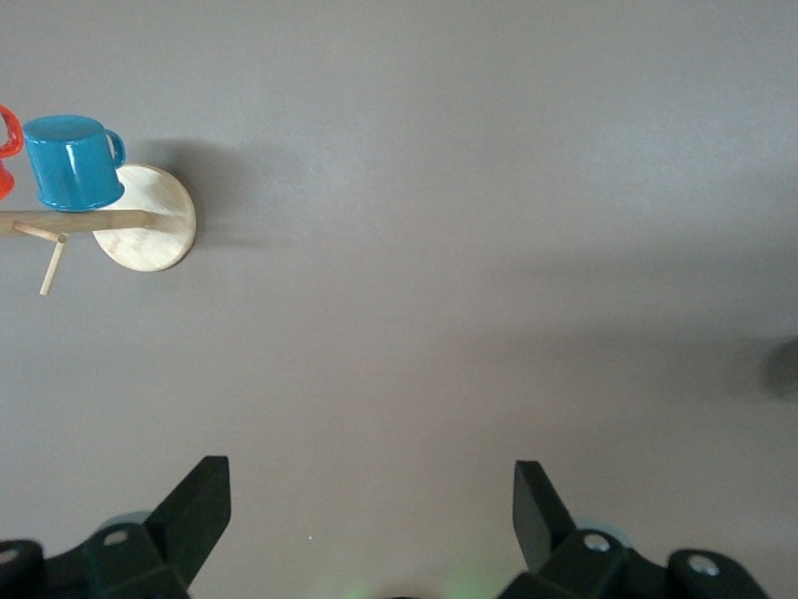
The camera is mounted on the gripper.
Estimate the blue cup at x=76, y=162's real width, not how big it looks in the image. Say it as you would aloud. nine centimetres
